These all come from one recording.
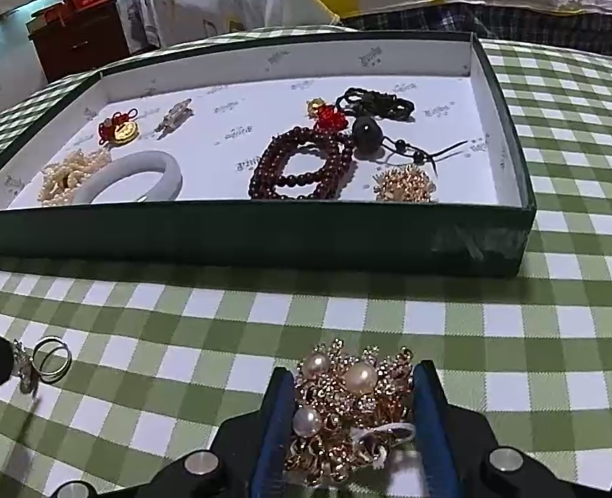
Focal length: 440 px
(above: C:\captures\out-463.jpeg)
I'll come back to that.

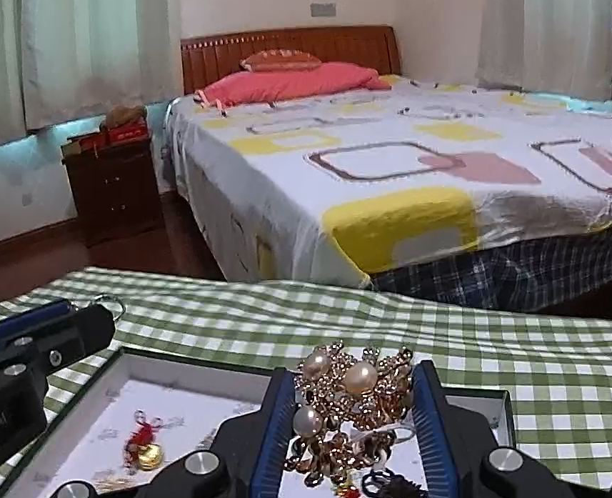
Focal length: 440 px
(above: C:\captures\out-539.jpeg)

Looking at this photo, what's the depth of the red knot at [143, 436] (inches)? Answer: 11.7 inches.
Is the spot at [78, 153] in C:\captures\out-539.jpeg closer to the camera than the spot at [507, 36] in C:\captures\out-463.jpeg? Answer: No.
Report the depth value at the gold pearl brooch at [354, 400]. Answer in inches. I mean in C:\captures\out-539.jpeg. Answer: 4.7 inches.
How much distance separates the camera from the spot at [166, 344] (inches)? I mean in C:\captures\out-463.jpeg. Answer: 6.2 inches.
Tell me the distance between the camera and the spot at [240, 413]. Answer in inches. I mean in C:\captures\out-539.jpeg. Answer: 12.8 inches.
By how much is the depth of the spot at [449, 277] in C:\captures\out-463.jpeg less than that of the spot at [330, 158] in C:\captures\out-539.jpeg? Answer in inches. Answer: 23.3 inches.
